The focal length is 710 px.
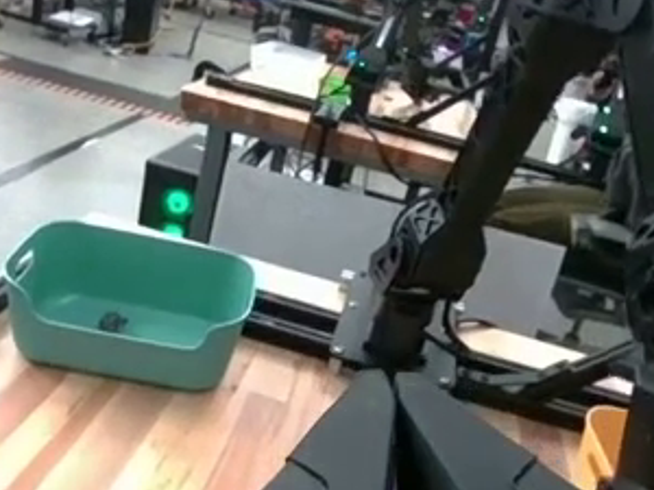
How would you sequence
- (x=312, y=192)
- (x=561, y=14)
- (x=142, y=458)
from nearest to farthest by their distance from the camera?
1. (x=561, y=14)
2. (x=142, y=458)
3. (x=312, y=192)

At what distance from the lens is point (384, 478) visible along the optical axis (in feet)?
0.229

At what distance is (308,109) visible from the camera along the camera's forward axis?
1801 mm

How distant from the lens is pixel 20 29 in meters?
5.687

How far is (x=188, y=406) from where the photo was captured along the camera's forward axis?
1.932ft

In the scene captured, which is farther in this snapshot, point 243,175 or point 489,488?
point 243,175

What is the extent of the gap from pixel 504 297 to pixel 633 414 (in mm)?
1343

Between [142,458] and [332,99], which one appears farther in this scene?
[332,99]

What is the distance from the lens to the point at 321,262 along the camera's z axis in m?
1.707

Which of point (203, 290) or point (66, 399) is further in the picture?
point (203, 290)

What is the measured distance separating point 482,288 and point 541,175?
0.392 m

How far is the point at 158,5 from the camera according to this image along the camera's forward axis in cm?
559.0

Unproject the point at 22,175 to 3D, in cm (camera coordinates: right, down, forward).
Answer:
(-139.9, -31.8, 327.2)

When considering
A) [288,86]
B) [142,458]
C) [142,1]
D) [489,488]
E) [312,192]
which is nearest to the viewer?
[489,488]

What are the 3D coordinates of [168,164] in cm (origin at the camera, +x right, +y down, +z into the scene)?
(-50.1, -25.3, 226.0)

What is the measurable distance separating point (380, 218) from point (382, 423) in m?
1.592

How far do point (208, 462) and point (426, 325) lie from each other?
27.0 cm

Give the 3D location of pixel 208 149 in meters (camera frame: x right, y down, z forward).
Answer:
(-0.296, -0.237, 1.781)

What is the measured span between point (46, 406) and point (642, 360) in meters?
0.431

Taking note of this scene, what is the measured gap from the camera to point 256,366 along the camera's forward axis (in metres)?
0.670

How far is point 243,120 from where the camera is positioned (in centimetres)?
171.9

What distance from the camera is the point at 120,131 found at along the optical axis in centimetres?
417.4

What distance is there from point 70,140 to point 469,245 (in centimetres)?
356.7
